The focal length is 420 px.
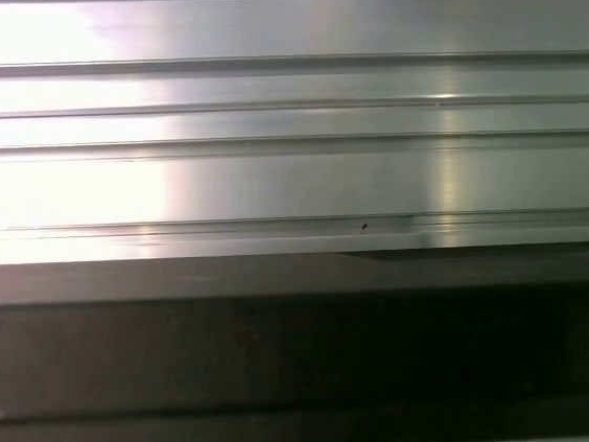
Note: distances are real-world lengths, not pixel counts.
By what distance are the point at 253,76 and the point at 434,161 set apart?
100 mm

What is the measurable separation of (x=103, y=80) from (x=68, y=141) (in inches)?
1.34

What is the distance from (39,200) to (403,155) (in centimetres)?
18.2

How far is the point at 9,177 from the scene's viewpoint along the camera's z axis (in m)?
0.204

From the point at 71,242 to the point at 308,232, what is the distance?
0.384 ft

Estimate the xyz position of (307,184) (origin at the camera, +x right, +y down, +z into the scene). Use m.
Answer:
(0.007, -0.018, 0.209)

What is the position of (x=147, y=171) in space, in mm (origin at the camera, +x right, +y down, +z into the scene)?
(-72, -24, 207)

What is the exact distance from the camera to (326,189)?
20.9 centimetres

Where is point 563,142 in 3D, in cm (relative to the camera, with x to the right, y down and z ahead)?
(13.9, -4.0, 20.8)

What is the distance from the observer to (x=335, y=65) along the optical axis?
0.205 metres

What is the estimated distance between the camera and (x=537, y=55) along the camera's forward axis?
20.4cm

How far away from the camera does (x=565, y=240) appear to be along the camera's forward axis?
20.3 centimetres

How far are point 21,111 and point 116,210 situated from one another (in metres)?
0.064

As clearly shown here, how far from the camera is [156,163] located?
0.679 feet

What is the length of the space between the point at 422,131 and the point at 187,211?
12.4 centimetres

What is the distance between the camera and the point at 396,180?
0.688ft

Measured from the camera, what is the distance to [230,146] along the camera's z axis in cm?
20.7

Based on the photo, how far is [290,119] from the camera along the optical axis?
20.5 centimetres
